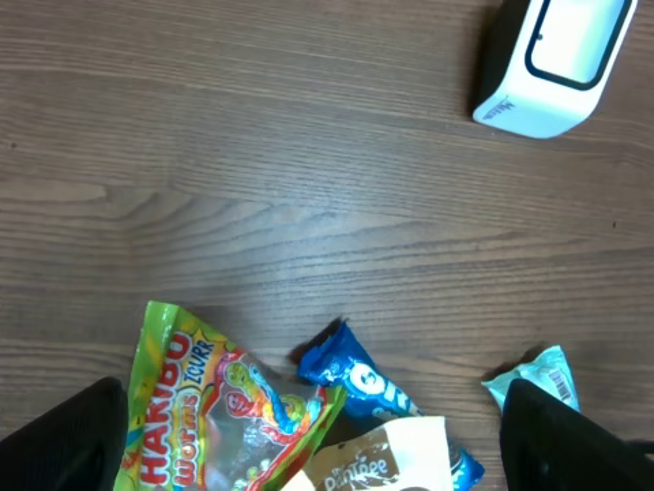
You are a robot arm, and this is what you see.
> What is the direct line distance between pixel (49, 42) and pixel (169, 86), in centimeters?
9.6cm.
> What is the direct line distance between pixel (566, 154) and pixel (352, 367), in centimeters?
29.9cm.
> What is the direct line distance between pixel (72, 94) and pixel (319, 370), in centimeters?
29.2cm.
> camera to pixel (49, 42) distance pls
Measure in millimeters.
337mm.
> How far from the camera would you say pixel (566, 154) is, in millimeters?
443mm.
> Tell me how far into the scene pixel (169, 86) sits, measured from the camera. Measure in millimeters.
357mm.
